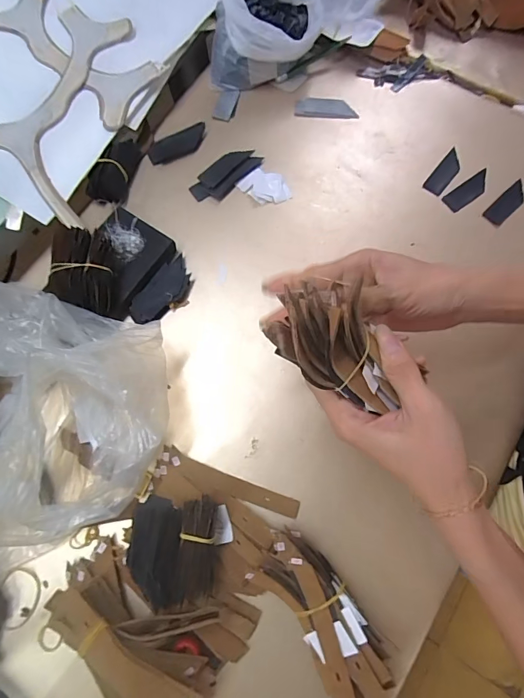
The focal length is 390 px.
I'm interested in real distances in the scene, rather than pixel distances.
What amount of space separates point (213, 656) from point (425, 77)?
2.186ft

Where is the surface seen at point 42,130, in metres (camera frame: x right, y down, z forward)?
(-0.249, -0.248, 0.444)

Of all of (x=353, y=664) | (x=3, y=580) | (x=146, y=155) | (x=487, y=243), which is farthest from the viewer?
(x=146, y=155)

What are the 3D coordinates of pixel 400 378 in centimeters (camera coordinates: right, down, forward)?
(8.4, 1.8, 23.8)

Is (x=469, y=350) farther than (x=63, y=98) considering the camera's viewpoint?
No

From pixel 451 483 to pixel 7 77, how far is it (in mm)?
598

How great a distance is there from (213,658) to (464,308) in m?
0.347

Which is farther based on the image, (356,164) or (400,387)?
(356,164)

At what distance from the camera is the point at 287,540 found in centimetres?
31.8

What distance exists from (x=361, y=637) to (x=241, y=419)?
7.76 inches

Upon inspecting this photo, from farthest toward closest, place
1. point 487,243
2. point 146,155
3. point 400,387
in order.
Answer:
point 146,155 → point 487,243 → point 400,387

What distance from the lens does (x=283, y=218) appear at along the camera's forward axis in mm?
448

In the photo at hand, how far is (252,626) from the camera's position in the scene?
0.331 meters

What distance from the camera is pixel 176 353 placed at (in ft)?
1.347

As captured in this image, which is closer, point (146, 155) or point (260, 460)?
point (260, 460)

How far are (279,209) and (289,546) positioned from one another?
1.139 feet

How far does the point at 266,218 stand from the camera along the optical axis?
44.8 cm

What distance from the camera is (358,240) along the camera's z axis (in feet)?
1.430

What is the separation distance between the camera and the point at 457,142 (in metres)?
0.458

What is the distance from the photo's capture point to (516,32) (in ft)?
1.602

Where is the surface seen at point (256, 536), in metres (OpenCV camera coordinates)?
(-0.005, 0.165, 0.343)

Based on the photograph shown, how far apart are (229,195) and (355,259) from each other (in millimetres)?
223

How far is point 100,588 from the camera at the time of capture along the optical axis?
1.073 ft
